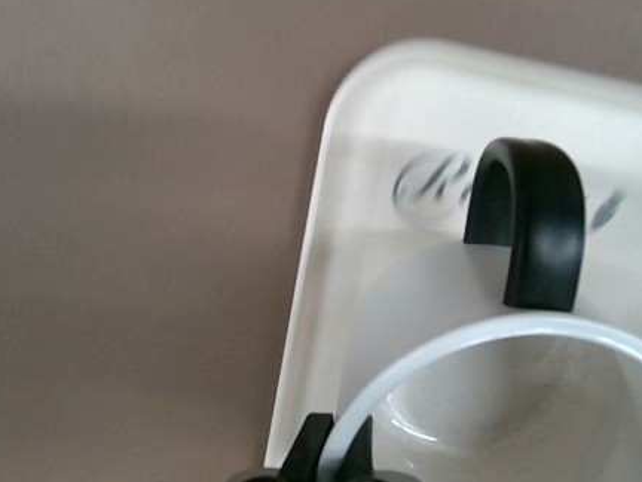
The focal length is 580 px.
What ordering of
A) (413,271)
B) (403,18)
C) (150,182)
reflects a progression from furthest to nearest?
(150,182), (403,18), (413,271)

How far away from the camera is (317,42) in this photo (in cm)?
20.9

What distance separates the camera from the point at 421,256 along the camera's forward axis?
0.588ft

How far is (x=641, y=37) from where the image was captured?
20.0cm

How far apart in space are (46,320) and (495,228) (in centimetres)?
18.3

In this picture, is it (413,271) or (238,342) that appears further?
(238,342)

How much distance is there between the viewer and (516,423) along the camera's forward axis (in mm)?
202

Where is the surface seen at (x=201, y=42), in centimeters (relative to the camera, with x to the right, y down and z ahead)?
(-4.3, -7.1, 21.3)

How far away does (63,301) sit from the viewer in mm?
240

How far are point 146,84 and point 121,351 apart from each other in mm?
108

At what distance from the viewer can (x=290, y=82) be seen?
0.700ft

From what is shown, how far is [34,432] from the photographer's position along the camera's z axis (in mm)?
256

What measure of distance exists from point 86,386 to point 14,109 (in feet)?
0.373

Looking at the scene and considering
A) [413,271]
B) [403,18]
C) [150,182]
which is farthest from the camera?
[150,182]

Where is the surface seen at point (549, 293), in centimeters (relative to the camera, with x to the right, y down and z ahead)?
(4.9, 1.1, 11.9)

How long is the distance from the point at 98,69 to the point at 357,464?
168mm

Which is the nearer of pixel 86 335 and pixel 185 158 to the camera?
pixel 185 158

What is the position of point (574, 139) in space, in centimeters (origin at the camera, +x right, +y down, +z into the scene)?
(9.3, -3.8, 20.5)

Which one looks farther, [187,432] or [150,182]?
[187,432]

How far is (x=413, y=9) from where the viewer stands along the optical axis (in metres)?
0.204

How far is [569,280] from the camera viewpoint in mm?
119

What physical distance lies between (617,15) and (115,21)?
18.0cm

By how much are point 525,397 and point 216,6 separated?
178 mm
